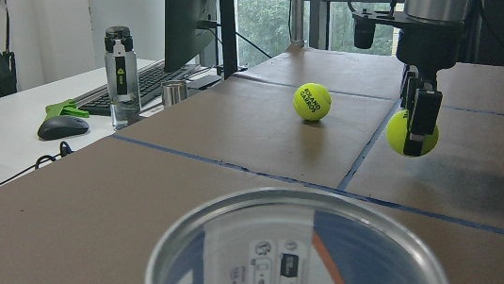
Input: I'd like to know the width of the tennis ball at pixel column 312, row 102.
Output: 6.6cm
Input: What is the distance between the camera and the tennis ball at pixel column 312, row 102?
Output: 76.1cm
